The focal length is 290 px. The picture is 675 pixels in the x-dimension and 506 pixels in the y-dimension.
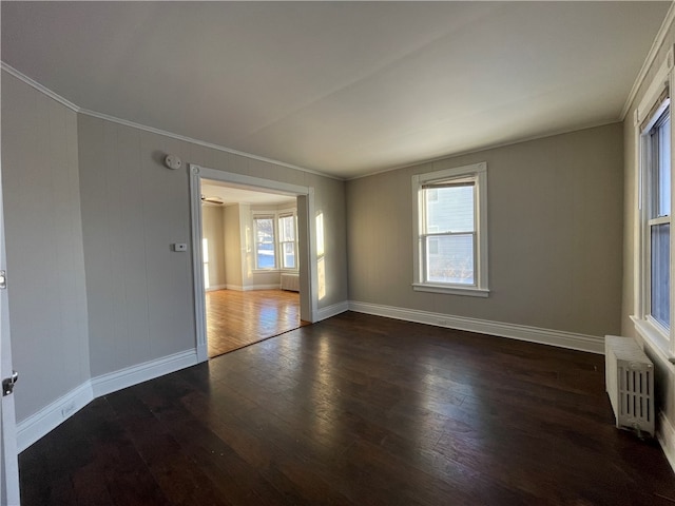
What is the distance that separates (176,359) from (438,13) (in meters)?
3.60

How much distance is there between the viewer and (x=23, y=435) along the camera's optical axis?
6.17ft

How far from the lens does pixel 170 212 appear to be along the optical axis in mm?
3004

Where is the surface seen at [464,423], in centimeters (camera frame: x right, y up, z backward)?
(89, -120, -202)

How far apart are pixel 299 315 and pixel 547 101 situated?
440 cm

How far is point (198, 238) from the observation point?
3.26m

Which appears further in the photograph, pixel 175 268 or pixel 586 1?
pixel 175 268

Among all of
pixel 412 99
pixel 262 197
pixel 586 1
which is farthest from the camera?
pixel 262 197

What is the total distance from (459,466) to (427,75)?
251 cm

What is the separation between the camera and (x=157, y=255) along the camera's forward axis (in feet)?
9.61

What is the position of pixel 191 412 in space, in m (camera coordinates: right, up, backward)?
(-1.14, -1.25, -2.25)

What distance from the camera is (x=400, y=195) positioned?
461cm

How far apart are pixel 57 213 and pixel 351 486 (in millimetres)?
2785

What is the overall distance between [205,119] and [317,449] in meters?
2.85

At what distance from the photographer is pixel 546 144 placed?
3.34 meters

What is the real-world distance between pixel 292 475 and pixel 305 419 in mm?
519

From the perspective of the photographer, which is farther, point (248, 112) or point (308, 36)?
point (248, 112)

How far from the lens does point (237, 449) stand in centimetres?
183

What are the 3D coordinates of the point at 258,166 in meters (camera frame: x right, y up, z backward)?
(-1.05, 1.16, -3.84)

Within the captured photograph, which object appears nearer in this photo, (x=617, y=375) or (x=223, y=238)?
(x=617, y=375)

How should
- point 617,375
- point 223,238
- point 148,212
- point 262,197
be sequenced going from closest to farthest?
point 617,375 → point 148,212 → point 262,197 → point 223,238

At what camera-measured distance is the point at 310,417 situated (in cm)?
214

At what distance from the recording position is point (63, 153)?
2279 millimetres
